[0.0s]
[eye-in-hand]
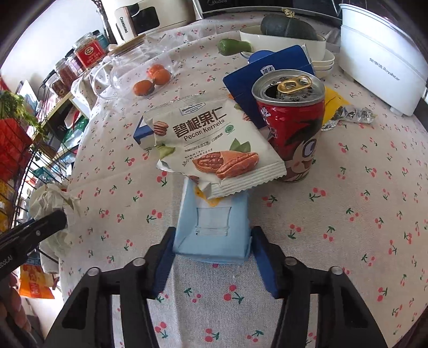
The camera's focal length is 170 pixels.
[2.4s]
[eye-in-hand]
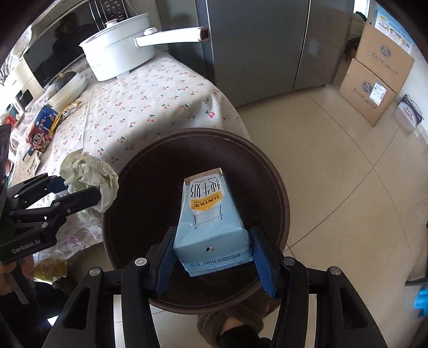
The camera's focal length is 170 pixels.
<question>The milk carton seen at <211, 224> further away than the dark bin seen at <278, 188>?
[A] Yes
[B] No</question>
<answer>B</answer>
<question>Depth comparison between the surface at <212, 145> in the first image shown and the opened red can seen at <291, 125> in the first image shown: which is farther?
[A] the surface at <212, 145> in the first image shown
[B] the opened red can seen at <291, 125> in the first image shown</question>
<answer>A</answer>
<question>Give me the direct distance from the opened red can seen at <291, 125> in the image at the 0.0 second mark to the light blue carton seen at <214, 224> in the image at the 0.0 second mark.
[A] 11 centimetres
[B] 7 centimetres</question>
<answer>B</answer>
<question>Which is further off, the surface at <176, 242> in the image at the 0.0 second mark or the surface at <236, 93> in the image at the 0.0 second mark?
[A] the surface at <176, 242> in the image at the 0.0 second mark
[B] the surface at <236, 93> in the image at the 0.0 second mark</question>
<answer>B</answer>
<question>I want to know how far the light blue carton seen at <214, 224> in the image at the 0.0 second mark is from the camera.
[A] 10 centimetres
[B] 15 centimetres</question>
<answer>A</answer>
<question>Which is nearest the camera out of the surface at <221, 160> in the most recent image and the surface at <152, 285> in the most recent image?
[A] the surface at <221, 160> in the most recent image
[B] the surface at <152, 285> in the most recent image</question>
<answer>B</answer>
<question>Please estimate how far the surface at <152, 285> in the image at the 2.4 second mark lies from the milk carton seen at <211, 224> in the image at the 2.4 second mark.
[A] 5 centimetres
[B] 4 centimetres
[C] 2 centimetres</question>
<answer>A</answer>
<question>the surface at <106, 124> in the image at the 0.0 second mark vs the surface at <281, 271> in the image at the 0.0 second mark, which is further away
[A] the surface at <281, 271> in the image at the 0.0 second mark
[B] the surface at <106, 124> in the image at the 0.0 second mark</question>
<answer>B</answer>
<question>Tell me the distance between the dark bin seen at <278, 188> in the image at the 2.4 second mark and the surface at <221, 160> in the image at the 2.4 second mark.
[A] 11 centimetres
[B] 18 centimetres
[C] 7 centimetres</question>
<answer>A</answer>
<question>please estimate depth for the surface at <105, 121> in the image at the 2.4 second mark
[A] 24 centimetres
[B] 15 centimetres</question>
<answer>A</answer>
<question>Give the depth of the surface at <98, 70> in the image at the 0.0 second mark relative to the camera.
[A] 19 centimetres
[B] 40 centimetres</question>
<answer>A</answer>
